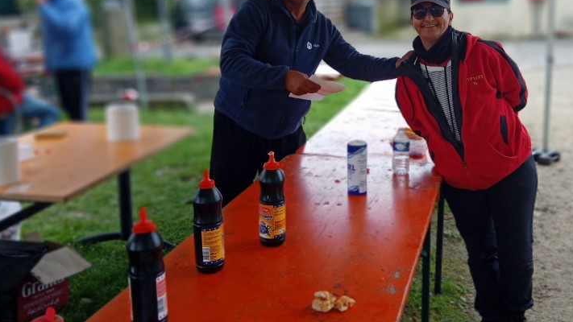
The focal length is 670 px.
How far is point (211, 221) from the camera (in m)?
1.75
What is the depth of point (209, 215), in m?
1.75
